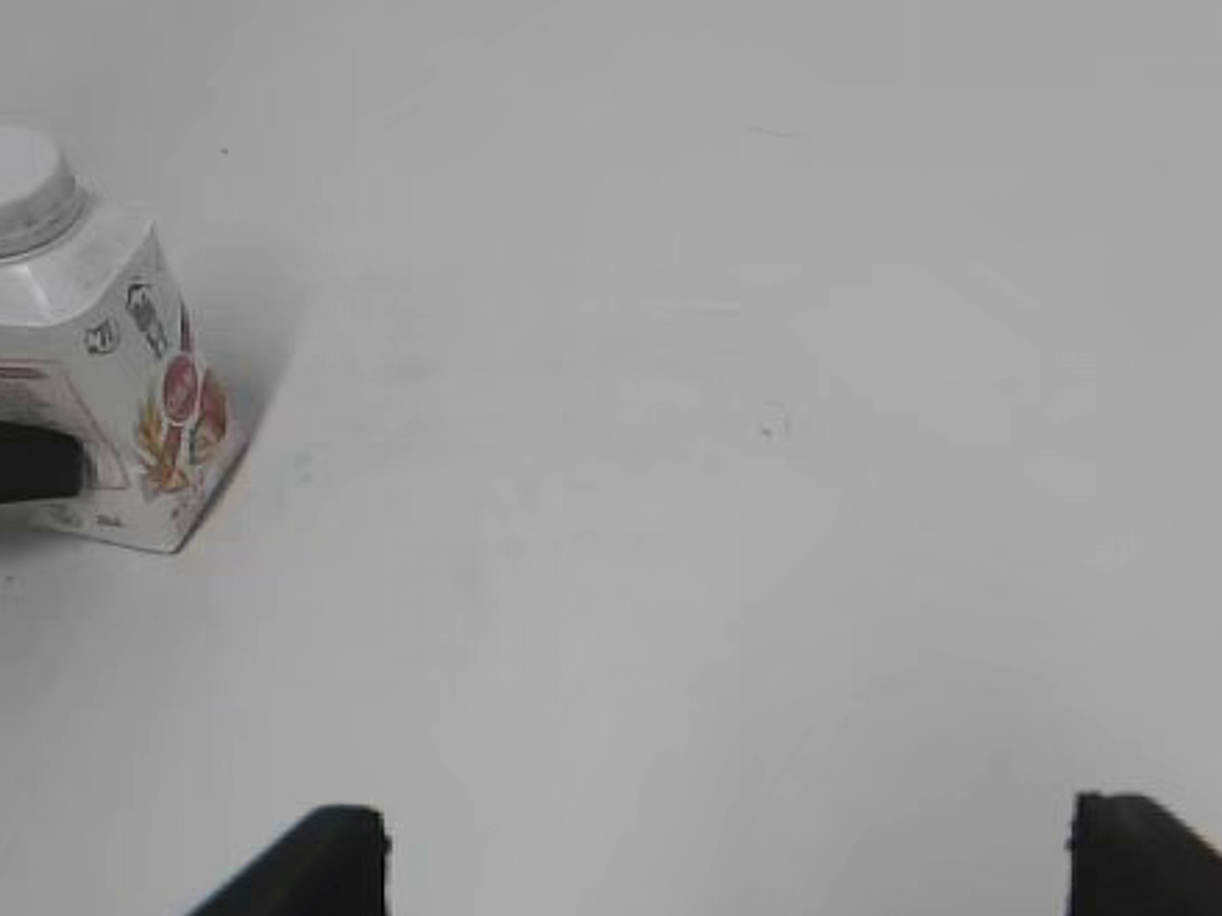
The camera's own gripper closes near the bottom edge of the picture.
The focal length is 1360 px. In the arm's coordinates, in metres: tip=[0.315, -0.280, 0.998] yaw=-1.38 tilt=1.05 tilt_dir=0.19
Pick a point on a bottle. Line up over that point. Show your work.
Bottle: pixel (96, 374)
Where the gripper would land: below the image
Offset right in the image ~ -0.173 m
Offset up in the image ~ 0.236 m
Image right, in the arm's axes = (cos(yaw), sin(yaw)) = (cos(-1.38), sin(-1.38)) = (0.190, -0.982)
Image up, in the arm's axes = (-sin(yaw), cos(yaw)) = (0.982, 0.190)
Move = offset right * image right + offset up * image up = -0.173 * (0.190, -0.982) + 0.236 * (0.982, 0.190) = (0.199, 0.215) m
Target = tip + move = (0.315, -0.280) + (0.199, 0.215) = (0.514, -0.065) m
Length of the move = sqrt(0.199**2 + 0.215**2) = 0.293 m
Lined up before moving (within 0.02 m)? 0.293 >= 0.02, so no
